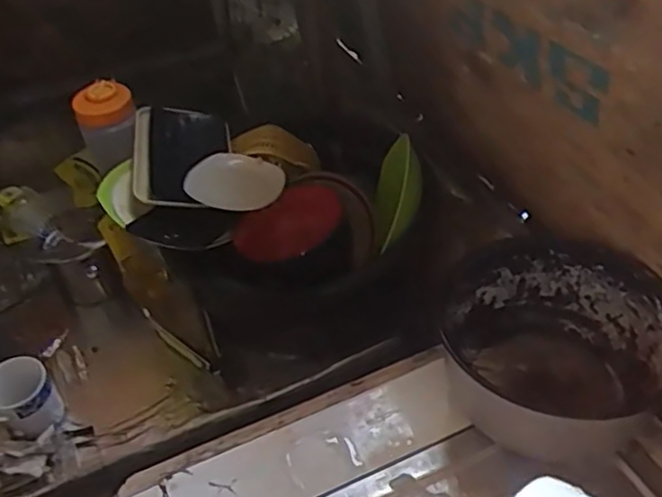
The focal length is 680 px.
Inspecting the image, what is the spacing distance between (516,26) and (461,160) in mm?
415

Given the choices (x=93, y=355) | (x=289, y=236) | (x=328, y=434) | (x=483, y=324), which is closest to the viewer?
(x=328, y=434)

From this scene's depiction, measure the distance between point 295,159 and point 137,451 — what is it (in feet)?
1.62

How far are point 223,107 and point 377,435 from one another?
87.1 centimetres

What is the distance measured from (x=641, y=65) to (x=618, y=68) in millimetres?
28

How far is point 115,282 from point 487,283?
624 millimetres

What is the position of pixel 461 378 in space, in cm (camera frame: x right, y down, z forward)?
(14.9, 14.8, 78.5)

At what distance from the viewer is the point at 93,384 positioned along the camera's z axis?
3.457 ft

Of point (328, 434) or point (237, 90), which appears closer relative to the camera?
point (328, 434)

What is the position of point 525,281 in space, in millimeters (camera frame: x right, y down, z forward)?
(228, 39, 813)

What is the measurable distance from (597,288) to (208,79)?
0.91 meters

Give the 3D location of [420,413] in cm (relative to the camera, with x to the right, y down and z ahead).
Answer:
(9.9, 18.4, 76.5)

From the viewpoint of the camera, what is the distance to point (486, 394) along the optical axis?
0.77m

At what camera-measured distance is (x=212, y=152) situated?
1.04 metres

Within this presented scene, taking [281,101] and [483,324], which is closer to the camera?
[483,324]

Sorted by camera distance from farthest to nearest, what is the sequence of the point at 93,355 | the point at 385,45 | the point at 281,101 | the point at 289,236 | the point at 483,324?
the point at 281,101, the point at 385,45, the point at 93,355, the point at 289,236, the point at 483,324

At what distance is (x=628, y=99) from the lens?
66.5 centimetres

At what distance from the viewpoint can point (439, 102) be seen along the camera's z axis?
3.761 ft

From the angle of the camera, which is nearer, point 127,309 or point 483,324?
point 483,324

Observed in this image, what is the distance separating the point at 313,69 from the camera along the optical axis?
54.93 inches

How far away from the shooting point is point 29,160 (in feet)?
4.79

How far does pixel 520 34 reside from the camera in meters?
0.74

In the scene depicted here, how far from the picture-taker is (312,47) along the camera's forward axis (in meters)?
1.39
